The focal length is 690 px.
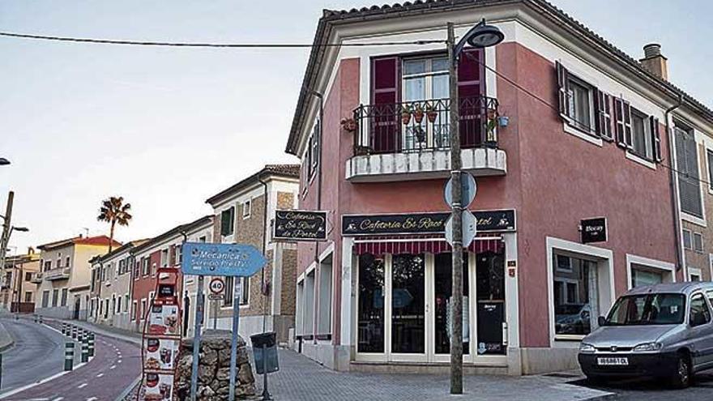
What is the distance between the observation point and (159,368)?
1052cm

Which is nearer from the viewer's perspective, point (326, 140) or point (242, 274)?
point (242, 274)

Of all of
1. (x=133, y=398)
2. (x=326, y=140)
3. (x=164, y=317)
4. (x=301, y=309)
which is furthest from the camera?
(x=301, y=309)

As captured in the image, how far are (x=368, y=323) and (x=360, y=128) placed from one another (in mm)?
4224

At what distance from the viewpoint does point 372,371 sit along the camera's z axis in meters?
14.3

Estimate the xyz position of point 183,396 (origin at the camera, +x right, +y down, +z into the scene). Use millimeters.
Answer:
(-2772, 3143, 11023)

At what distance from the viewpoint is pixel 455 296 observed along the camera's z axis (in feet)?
35.0

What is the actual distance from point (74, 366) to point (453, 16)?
15571 mm

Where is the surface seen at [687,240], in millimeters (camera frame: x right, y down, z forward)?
(9805, 1176, 20375)

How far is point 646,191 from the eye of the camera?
18.7 meters

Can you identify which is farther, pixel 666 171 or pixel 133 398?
pixel 666 171

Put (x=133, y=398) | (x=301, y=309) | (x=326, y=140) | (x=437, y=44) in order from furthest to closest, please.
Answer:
(x=301, y=309)
(x=326, y=140)
(x=437, y=44)
(x=133, y=398)

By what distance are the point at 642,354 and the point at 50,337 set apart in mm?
36403

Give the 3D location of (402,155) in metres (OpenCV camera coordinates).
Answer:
(0.96, -0.93, 14.39)

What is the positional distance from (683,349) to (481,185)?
4972 millimetres

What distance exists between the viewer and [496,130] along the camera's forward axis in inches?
571

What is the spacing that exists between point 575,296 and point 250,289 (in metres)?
19.1

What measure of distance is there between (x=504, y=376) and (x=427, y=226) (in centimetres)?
335

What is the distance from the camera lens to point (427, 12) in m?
15.0

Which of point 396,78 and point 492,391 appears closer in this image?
point 492,391

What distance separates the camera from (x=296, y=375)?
1442cm

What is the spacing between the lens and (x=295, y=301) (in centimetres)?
2939

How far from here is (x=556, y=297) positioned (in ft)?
49.0
